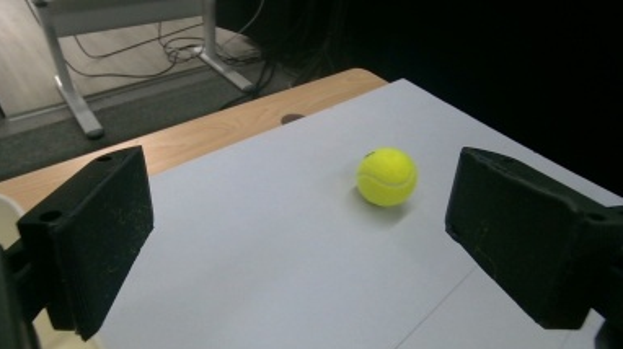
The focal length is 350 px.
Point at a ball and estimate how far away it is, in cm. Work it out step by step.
Pixel: (385, 176)
Opposite edges: (377, 204), (396, 148)
Apparent size = √((396 − 377)² + (204 − 148)²) = 59 px
Actual size ≈ 6.4 cm
Distance from the camera = focal length × actual size / apparent size = 350 × 6.4 / 59 = 38.0 cm
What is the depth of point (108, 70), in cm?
186.8
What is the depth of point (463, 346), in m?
0.302
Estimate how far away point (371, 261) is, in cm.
35.5
